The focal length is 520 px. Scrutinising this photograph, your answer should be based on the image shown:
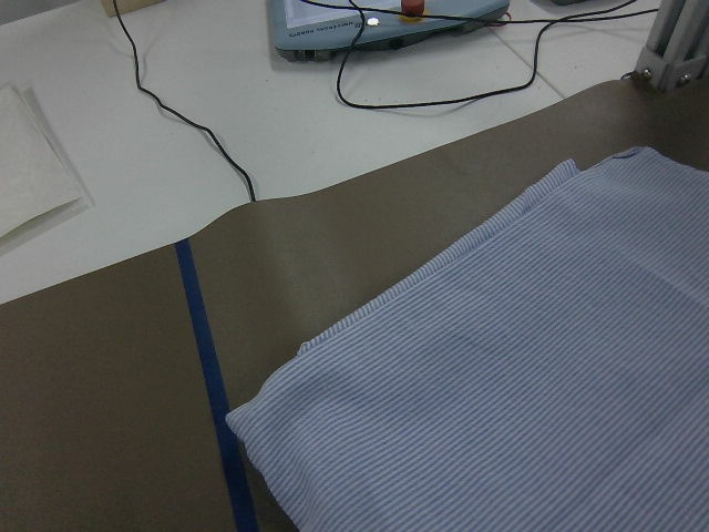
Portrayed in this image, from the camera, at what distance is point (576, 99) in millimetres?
393

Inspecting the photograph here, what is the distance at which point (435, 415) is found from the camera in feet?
0.86

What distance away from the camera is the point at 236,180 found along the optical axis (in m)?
0.54

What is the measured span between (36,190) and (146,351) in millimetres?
362

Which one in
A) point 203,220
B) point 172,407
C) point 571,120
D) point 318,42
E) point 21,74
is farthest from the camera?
point 21,74

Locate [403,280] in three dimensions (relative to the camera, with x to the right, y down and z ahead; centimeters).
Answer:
(2.8, 0.7, 29.9)

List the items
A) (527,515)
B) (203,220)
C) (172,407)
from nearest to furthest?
1. (527,515)
2. (172,407)
3. (203,220)

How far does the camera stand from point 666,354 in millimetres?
272

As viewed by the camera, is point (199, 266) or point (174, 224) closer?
point (199, 266)

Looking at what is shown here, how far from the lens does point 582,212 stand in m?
0.33

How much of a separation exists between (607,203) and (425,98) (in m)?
0.31

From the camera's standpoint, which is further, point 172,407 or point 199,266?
point 199,266

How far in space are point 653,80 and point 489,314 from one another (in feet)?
0.78

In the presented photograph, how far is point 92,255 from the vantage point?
50.1cm

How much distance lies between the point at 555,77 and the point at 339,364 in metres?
0.48

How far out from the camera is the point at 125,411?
0.949 feet

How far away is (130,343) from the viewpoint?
31.5 cm

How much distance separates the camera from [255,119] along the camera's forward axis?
59.8 cm

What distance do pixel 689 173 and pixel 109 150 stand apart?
1.871 ft

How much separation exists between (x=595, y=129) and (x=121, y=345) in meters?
0.36

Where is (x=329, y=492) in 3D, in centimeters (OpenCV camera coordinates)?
(-1.2, 10.1, 23.3)

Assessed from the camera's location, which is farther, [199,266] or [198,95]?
[198,95]

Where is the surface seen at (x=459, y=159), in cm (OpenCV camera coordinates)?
(7.6, -8.0, 37.4)
